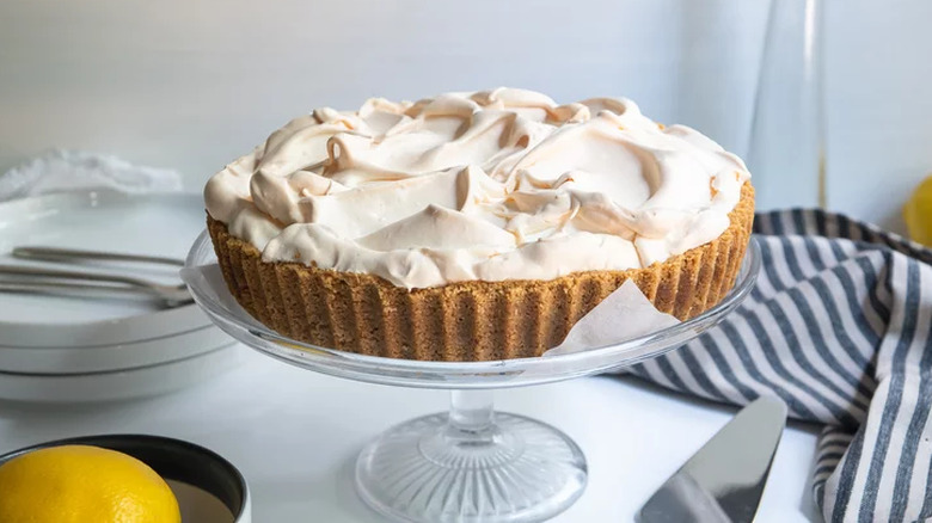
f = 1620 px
How long is it, the lemon meringue pie near <472, 222>? -> 24 centimetres
Estimate how far from the lens the graham cracker crust near <465, 302> is. -> 70 centimetres
Tell me the distance between the camera and the lemon meringue pie near <472, 222>. -> 71 centimetres
